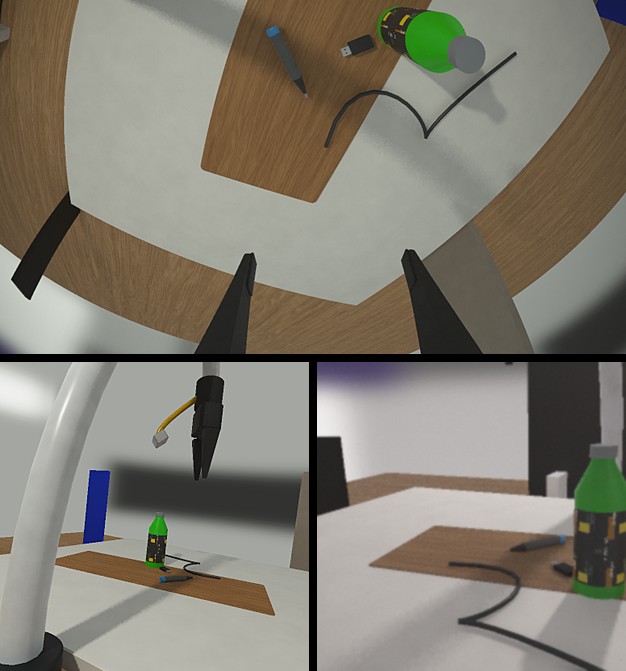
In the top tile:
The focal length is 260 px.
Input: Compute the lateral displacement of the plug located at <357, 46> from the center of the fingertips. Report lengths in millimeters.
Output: Right by 52 millimeters
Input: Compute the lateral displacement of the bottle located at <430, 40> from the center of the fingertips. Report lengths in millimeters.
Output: Right by 93 millimeters
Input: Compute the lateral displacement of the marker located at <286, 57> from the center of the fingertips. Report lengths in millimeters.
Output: Left by 39 millimeters
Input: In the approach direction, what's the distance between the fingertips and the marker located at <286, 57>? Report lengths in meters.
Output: Roughly 0.259 meters
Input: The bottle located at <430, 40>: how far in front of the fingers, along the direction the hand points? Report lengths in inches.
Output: Roughly 5.5 inches
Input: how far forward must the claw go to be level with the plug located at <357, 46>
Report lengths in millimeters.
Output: Roughly 269 millimeters
